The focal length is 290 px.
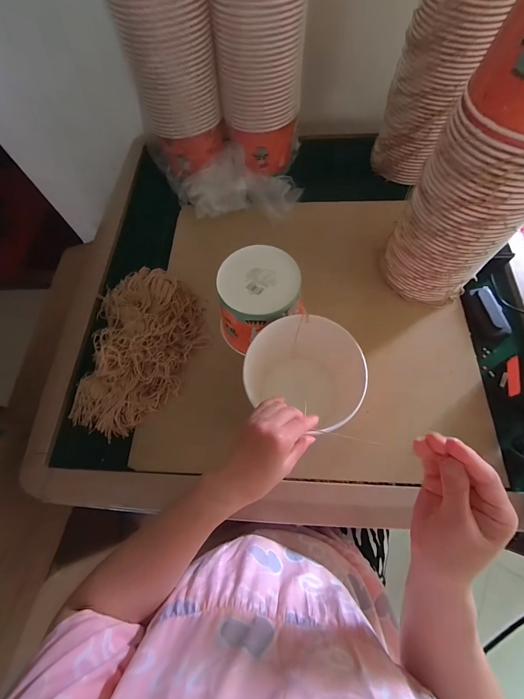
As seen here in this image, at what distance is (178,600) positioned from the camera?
11.74 inches

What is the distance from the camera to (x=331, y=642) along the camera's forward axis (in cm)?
27.6

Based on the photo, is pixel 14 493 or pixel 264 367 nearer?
pixel 264 367

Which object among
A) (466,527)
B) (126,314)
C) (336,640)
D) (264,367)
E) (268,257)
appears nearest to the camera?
(466,527)

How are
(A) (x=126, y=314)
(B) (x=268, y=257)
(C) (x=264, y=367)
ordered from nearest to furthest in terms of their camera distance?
(C) (x=264, y=367) < (B) (x=268, y=257) < (A) (x=126, y=314)

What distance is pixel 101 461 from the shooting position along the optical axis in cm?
48.6

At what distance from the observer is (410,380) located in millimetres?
469

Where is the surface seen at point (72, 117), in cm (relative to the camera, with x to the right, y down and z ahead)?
(-66.1, -81.3, 100.3)

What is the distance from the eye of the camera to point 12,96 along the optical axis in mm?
843

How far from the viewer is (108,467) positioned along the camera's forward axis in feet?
1.60

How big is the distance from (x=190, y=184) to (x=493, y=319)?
0.66m

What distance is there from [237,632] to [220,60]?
838 millimetres

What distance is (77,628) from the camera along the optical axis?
25.8 centimetres

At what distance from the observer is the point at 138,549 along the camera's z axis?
318 millimetres

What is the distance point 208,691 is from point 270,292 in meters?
0.42

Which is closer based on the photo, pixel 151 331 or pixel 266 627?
pixel 266 627

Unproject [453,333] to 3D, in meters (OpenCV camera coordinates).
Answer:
(0.343, -0.029, 0.512)

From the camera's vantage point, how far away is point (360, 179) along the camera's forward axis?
46.06 inches

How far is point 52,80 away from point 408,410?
4.547 feet

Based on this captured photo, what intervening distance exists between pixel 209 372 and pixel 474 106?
0.51m

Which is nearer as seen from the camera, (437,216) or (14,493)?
(437,216)

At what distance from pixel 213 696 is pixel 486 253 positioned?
1.955 feet

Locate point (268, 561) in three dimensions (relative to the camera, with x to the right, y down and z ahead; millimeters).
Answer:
(9, 284, 385)
